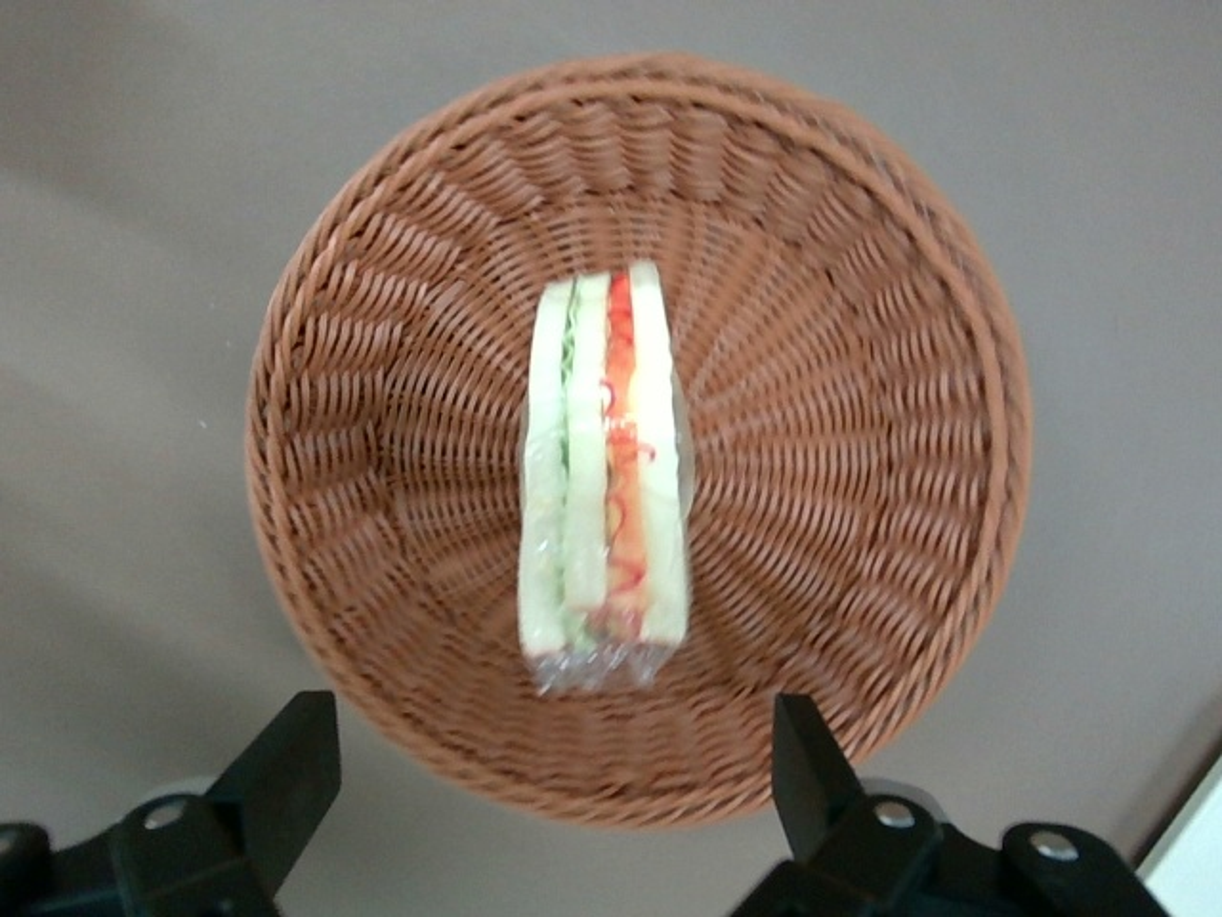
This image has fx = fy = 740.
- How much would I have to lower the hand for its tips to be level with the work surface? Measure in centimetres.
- I'd estimate 17.4 cm.
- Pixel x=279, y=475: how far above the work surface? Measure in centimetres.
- Its height is 5.3 cm.
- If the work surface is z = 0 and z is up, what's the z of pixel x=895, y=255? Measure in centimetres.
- Its height is 4.5 cm.
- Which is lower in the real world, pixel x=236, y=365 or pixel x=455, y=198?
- Pixel x=236, y=365 is lower.
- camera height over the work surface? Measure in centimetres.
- It's 32.5 cm up.
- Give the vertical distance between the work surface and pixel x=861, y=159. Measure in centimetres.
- It's 5.6 cm up.
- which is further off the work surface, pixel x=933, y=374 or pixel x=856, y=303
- Pixel x=933, y=374 is higher.
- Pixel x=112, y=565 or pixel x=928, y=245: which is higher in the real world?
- It's pixel x=928, y=245.
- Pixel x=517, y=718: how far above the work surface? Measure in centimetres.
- It's 3.0 cm up.
